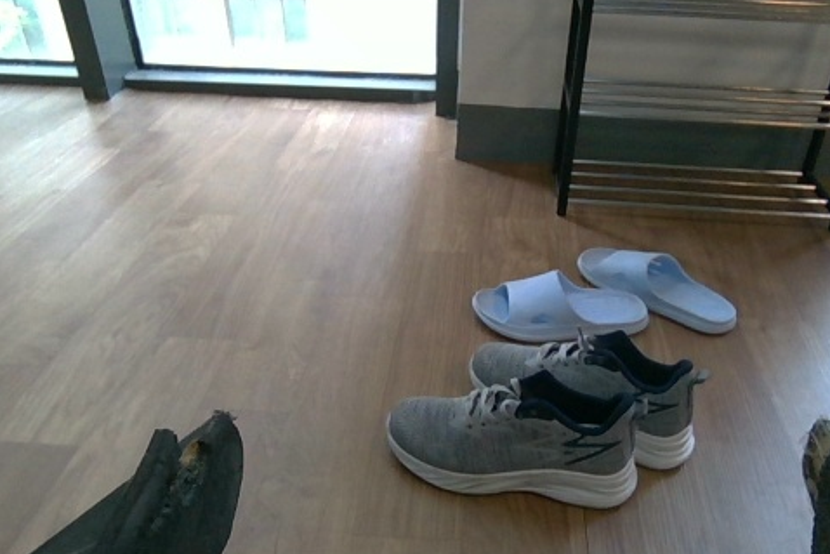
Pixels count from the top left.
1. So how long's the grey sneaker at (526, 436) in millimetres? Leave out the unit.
253
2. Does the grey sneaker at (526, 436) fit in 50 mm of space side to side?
no
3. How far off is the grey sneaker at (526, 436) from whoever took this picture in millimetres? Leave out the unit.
669
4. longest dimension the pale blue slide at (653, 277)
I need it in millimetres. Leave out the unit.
240
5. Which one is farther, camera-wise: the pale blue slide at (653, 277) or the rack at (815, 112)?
rack
